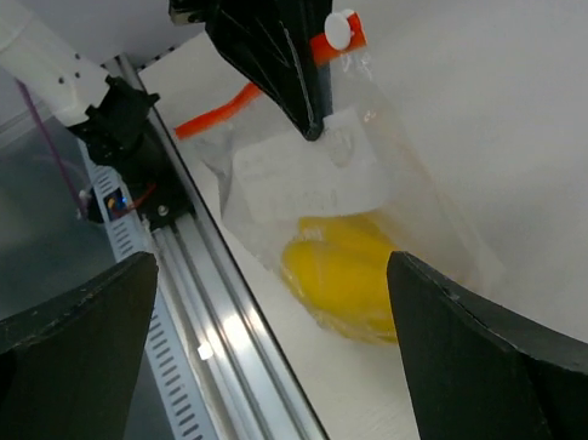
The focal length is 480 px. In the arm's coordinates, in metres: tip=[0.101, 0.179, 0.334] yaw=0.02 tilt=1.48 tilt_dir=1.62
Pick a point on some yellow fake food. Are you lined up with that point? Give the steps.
Yellow fake food: at (348, 244)
Spot straight below the gripper: (385, 425)
Offset right in the picture ≈ 0.009 m, ignoring height (the point only appears left of the landing spot because of the viewpoint)
Offset up in the picture ≈ 0.065 m
Picture right, in the arm's axes = (cos(yaw), sin(yaw)) = (cos(0.02), sin(0.02)) = (1.000, 0.020)
Picture up, in the arm's axes = (-sin(yaw), cos(yaw)) = (-0.020, 1.000)
Move = offset right × picture right + offset up × picture up = 0.009 × (1.000, 0.020) + 0.065 × (-0.020, 1.000) = (0.008, 0.065) m
New position = tip + move = (0.101, 0.179) + (0.008, 0.065) = (0.109, 0.244) m
Distance to move = √(0.008² + 0.065²) = 0.065 m
Lined up (within 0.02 m)? 0.065 ≥ 0.02, so no
